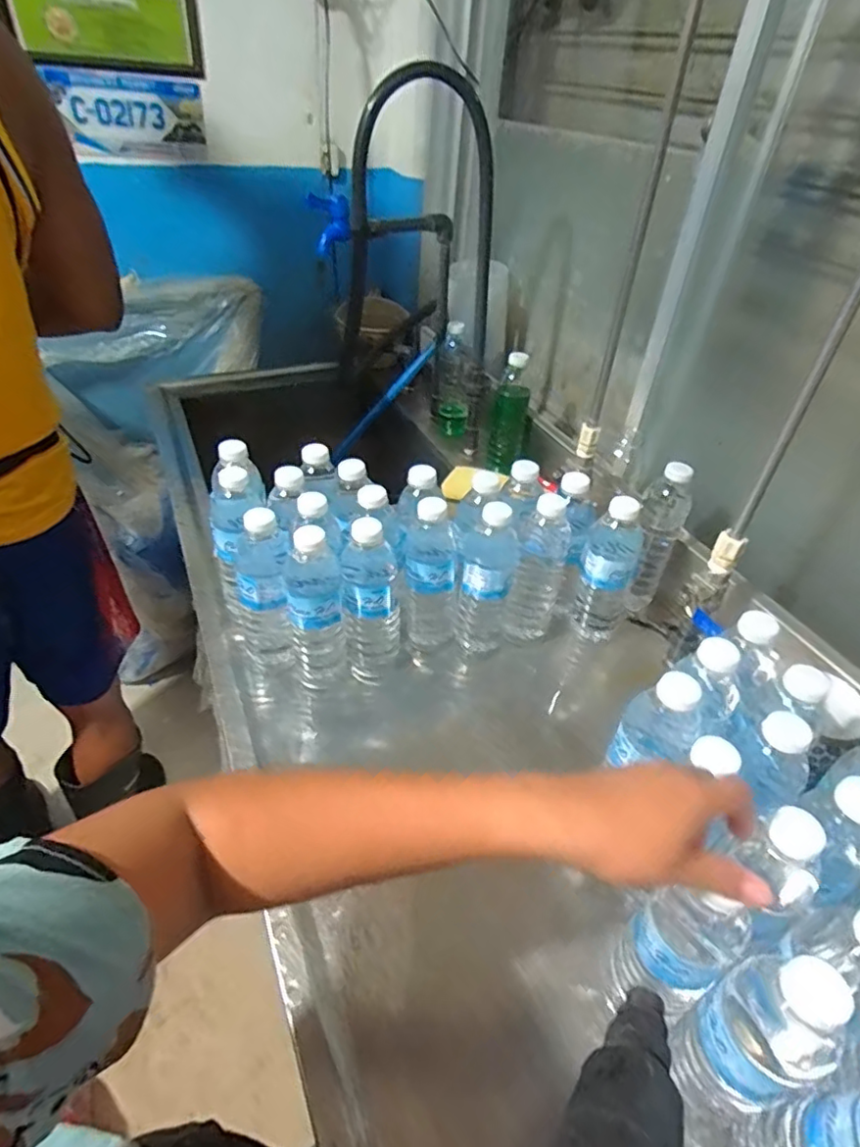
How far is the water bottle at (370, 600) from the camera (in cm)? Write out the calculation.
Endpoints: (365, 515), (377, 683)
Actual size ~ 19.0 cm
Size in the image = sqrt((377 - 365)**2 + (683 - 515)**2) = 168 px
Focal length ~ 590 px
Depth = focal length * actual size / size in the image = 590 * 19.0 / 168 = 66.7 cm
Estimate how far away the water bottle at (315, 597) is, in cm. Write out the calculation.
Endpoints: (306, 524), (325, 688)
Actual size ~ 18.3 cm
Size in the image = sqrt((325 - 306)**2 + (688 - 524)**2) = 165 px
Depth = focal length * actual size / size in the image = 590 * 18.3 / 165 = 65.4 cm
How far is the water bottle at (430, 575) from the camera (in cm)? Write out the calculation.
Endpoints: (428, 496), (428, 654)
Actual size ~ 18.7 cm
Size in the image = 654 - 496 = 158 px
Depth = focal length * actual size / size in the image = 590 * 18.7 / 158 = 69.8 cm
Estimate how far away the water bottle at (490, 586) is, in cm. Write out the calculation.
Endpoints: (494, 500), (483, 654)
Actual size ~ 17.9 cm
Size in the image = sqrt((494 - 483)**2 + (654 - 500)**2) = 154 px
Depth = focal length * actual size / size in the image = 590 * 17.9 / 154 = 68.6 cm
